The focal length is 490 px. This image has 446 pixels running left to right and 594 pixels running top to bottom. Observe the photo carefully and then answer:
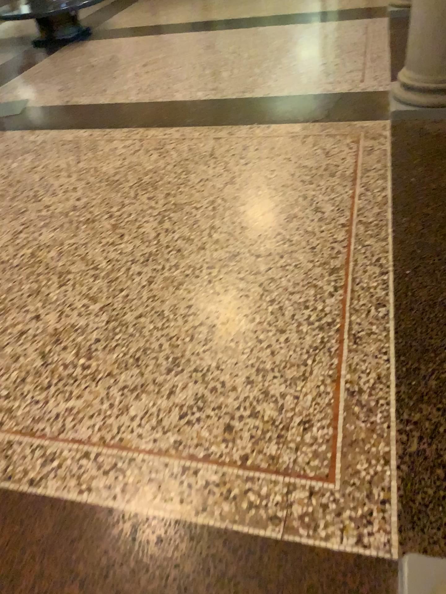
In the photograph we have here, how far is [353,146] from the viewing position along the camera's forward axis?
3.04 metres

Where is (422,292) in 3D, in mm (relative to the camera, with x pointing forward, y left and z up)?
(1937, -791, -7)

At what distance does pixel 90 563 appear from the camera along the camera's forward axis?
1310 mm

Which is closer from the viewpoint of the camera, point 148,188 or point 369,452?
point 369,452

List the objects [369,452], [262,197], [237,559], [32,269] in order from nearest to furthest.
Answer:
[237,559] < [369,452] < [32,269] < [262,197]

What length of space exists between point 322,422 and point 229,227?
1224 mm

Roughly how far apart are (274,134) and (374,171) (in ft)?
2.74

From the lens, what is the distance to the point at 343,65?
420 centimetres

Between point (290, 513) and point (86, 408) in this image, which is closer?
point (290, 513)

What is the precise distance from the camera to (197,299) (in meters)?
2.10

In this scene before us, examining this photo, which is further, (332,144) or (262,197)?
(332,144)

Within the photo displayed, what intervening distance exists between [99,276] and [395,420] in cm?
144

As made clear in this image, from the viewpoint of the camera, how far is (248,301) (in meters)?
2.05

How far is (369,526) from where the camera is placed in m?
1.30

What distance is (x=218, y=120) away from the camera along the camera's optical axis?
366 centimetres

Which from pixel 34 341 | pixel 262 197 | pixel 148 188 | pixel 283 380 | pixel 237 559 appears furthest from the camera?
pixel 148 188

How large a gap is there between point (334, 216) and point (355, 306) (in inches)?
26.7

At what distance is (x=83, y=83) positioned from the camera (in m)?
4.82

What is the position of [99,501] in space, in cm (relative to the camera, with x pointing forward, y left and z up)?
(146, 36, -62)

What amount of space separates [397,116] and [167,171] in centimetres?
159

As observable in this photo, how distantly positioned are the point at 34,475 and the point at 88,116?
10.7 ft

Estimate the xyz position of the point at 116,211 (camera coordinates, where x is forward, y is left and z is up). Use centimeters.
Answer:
(277, 60, 45)

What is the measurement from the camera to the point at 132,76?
4.81 m
